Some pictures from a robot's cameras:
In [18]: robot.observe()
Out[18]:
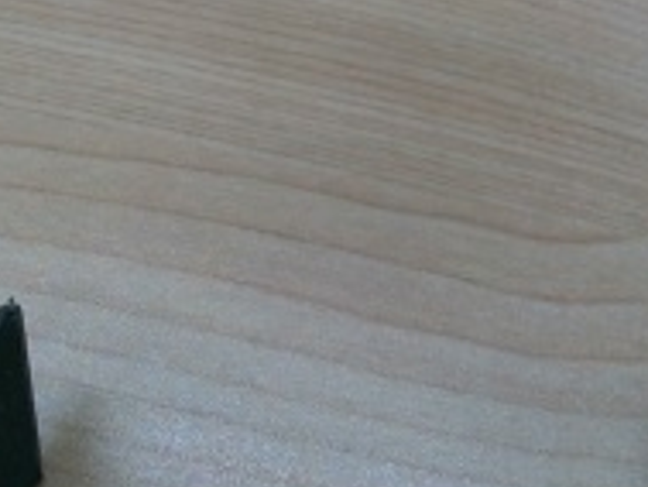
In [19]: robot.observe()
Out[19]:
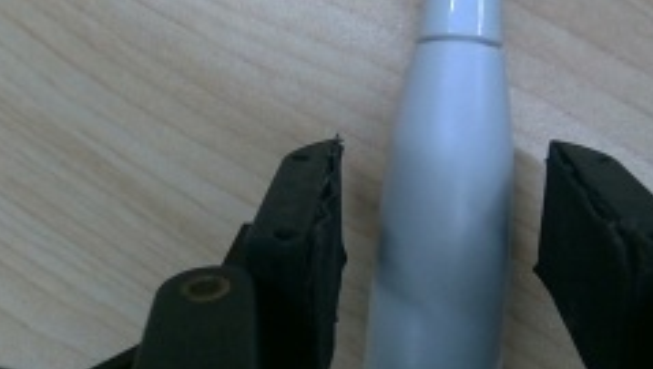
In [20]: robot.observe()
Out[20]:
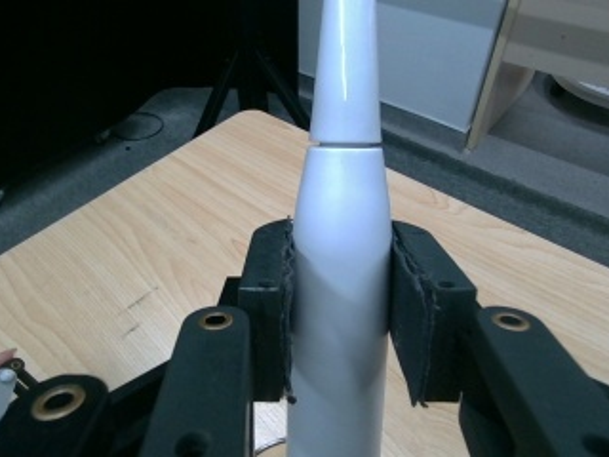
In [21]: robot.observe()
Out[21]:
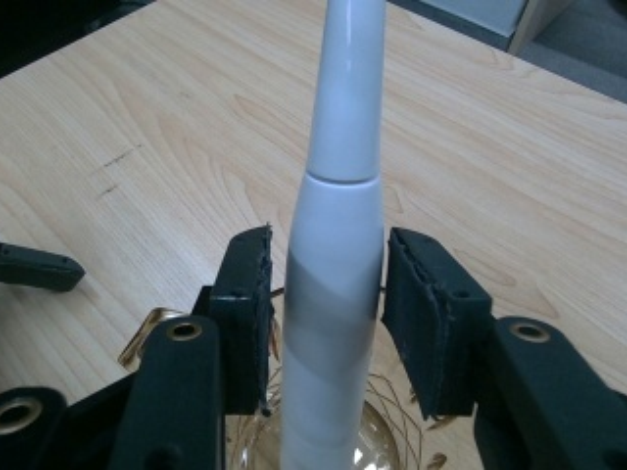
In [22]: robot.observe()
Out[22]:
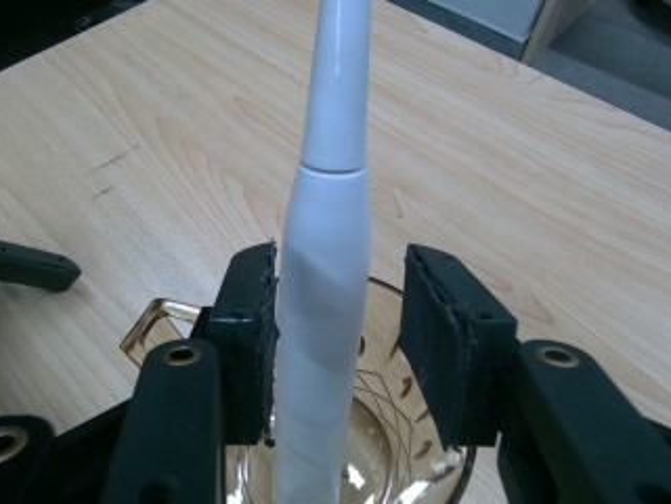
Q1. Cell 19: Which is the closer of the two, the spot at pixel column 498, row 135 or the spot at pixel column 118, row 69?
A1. the spot at pixel column 498, row 135

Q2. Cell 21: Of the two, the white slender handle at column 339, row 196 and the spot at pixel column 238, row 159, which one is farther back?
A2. the spot at pixel column 238, row 159

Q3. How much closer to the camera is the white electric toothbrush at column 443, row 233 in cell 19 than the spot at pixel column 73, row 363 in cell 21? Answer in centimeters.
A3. 11.2 centimetres

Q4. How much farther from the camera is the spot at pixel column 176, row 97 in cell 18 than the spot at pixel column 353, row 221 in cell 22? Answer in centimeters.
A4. 3.7 centimetres

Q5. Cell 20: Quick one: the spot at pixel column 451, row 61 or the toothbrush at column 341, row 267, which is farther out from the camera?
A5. the spot at pixel column 451, row 61

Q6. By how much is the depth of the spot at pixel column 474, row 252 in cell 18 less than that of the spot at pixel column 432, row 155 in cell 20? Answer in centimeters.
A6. 129.9 centimetres

